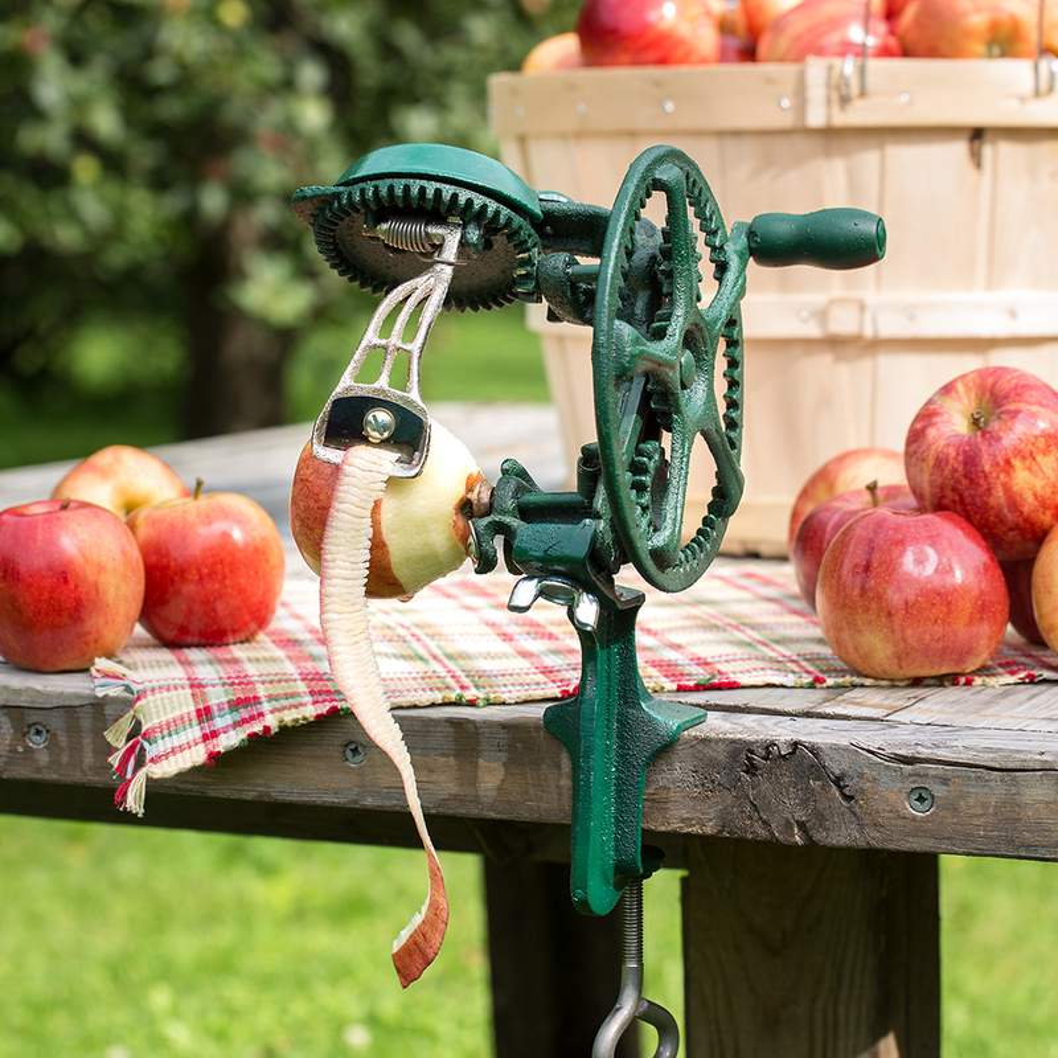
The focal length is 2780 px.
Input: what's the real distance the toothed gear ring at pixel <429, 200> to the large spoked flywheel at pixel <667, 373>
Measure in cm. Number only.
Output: 11.5
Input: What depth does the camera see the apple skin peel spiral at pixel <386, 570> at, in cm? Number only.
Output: 106.0
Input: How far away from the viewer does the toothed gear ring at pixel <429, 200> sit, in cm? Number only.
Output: 101.4
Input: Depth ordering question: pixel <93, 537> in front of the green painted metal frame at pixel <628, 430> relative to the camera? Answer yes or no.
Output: no
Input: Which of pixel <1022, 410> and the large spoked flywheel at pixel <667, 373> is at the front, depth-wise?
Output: large spoked flywheel at pixel <667, 373>
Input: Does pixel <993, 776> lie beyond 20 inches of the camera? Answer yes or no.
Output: yes
